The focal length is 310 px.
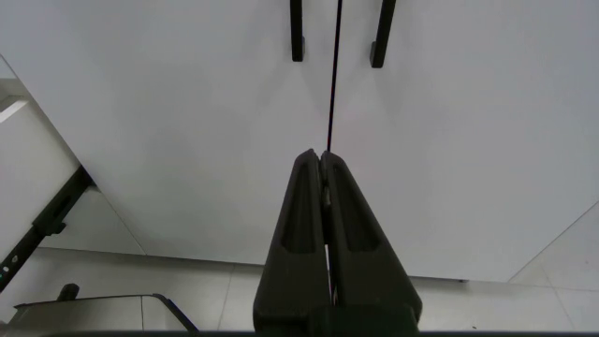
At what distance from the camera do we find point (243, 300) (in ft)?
2.24

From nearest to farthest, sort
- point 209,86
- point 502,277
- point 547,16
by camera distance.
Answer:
point 547,16, point 209,86, point 502,277

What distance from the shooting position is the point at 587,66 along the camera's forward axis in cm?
28.0

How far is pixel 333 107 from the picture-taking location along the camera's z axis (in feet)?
1.12

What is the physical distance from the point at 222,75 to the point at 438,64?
0.22 metres

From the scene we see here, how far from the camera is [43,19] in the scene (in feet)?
0.99

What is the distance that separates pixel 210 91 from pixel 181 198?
0.23 metres

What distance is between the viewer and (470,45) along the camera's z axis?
277 mm

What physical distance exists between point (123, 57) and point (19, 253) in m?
0.34

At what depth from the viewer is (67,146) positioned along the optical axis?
1.460 feet

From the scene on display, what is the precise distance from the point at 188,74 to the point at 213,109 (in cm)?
4.8

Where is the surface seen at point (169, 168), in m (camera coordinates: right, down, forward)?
(-0.189, -0.004, 0.446)

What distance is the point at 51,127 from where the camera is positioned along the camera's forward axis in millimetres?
419

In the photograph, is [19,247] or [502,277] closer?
[19,247]

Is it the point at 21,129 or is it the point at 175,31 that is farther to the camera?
the point at 21,129

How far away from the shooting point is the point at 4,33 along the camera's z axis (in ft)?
1.04

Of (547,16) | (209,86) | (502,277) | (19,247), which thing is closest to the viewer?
(547,16)

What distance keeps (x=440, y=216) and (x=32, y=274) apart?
92.9cm

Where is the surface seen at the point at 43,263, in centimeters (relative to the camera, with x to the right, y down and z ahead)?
(-63.6, 23.2, 75.2)

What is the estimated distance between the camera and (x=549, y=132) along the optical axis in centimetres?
33.4

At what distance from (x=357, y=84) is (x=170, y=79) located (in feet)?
0.67

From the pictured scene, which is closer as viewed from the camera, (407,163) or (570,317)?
(407,163)

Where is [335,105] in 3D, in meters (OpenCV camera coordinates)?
(0.042, -0.073, 0.339)
